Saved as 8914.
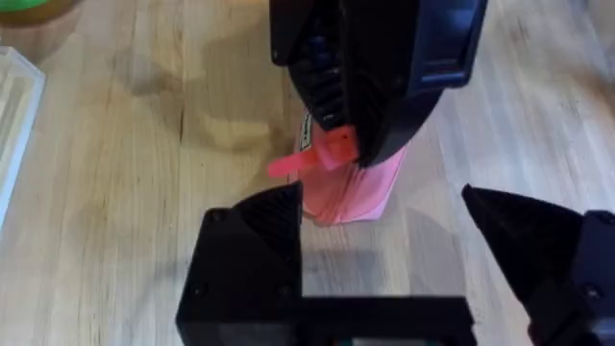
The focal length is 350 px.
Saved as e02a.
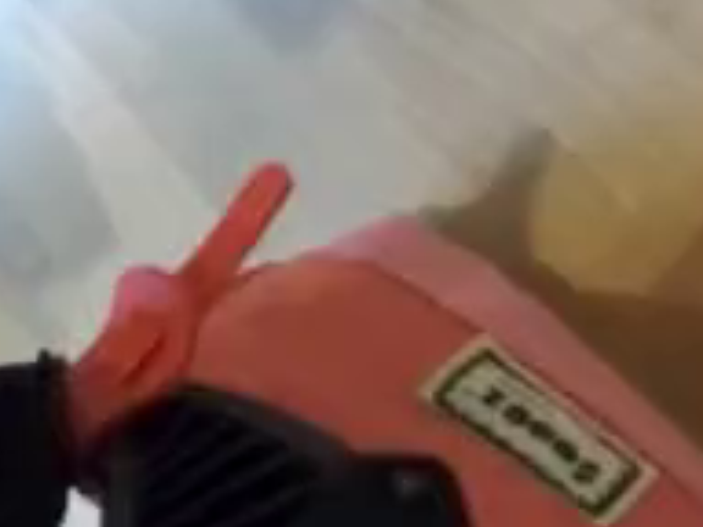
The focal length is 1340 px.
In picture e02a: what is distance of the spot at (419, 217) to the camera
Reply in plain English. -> The spot at (419, 217) sits 28.8 centimeters from the camera.
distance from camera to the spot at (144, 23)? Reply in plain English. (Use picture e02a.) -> In camera coordinates, the spot at (144, 23) has a depth of 31.1 centimeters.
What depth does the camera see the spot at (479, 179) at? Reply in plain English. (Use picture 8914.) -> The camera is separated from the spot at (479, 179) by 30.5 centimeters.
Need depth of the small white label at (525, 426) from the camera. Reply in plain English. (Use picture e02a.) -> Along the camera's viewing axis, the small white label at (525, 426) is 24.0 centimeters out.
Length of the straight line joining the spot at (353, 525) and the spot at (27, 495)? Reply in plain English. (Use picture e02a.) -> The direct distance between the spot at (353, 525) and the spot at (27, 495) works out to 3.7 centimeters.
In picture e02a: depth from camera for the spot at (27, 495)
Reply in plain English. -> The spot at (27, 495) appears at a camera distance of 14.7 centimeters.
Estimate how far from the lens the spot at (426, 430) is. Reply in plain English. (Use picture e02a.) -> Looking through the camera, the spot at (426, 430) is about 23.5 centimeters away.
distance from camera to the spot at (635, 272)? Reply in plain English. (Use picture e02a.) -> Measured from the camera, the spot at (635, 272) is 27.3 centimeters away.
